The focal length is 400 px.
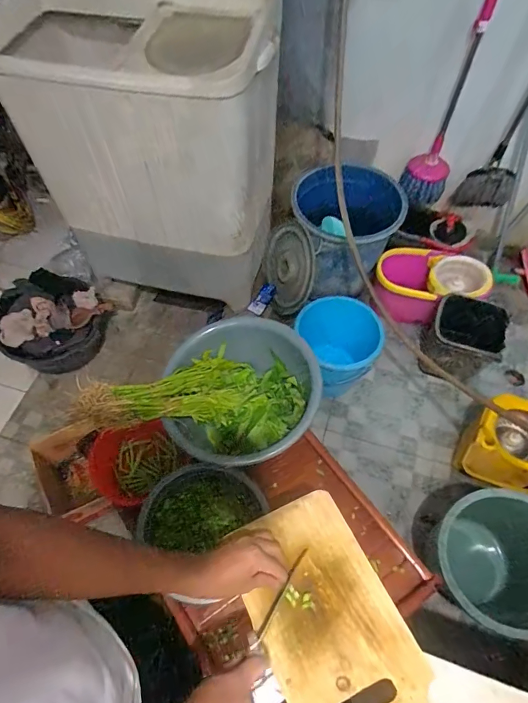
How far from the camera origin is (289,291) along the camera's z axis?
5.592 feet

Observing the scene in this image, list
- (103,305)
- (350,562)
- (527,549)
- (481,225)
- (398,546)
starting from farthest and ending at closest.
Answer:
1. (481,225)
2. (103,305)
3. (527,549)
4. (398,546)
5. (350,562)

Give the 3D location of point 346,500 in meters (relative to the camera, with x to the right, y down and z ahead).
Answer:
(0.164, 0.308, 0.778)

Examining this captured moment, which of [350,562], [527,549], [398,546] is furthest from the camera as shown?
[527,549]

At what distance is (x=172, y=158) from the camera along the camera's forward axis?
53.96 inches

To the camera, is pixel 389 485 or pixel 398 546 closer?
pixel 398 546

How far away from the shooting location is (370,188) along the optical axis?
1.570 meters

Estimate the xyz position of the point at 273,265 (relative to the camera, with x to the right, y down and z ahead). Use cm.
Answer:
(3.3, -34.1, 173.9)

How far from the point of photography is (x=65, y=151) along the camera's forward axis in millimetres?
1333

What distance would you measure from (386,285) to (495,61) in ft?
2.634

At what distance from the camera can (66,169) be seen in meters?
1.419

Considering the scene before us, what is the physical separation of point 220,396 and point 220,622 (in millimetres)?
423

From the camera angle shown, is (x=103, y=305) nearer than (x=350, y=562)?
No

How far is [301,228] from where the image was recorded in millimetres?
1599

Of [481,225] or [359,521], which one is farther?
[481,225]

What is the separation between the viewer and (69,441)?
123.8 centimetres

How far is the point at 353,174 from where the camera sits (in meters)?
1.569

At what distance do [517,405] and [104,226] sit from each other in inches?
64.96

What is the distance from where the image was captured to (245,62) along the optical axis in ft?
3.607

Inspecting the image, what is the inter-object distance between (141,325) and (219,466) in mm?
1066

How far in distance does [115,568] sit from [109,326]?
4.281 feet

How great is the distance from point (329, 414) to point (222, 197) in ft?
3.038

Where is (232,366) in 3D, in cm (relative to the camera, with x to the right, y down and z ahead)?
(-7.4, 4.3, 89.0)
